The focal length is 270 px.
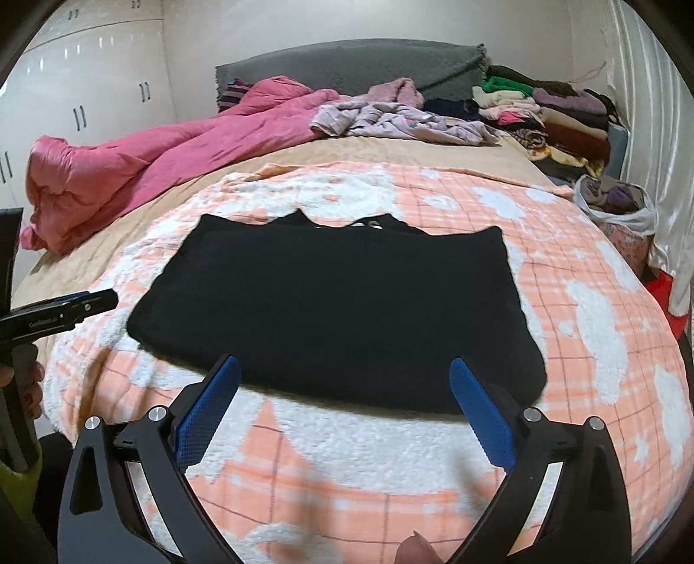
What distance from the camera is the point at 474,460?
14.4 cm

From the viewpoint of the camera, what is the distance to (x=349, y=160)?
0.648 meters

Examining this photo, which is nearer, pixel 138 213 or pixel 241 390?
pixel 241 390

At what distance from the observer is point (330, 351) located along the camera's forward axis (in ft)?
0.683

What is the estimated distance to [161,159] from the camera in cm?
71.5

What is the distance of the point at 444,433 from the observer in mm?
164

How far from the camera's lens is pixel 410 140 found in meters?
0.806

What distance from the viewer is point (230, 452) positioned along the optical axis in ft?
0.530

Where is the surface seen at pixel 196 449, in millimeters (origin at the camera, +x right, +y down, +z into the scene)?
(-49, 53, 64)

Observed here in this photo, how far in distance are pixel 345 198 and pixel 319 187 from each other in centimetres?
8.1

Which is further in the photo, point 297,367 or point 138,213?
point 138,213

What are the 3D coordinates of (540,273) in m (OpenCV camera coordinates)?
(0.254, -0.015, 0.278)

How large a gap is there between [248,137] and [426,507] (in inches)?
40.92

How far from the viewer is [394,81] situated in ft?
4.356

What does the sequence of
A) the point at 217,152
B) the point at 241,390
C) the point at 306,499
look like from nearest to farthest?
the point at 306,499 < the point at 241,390 < the point at 217,152

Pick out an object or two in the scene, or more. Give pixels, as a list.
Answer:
- fuzzy peach-and-white checked blanket [586, 313]

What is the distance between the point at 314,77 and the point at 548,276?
205.6 centimetres

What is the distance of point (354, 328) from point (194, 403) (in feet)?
0.525
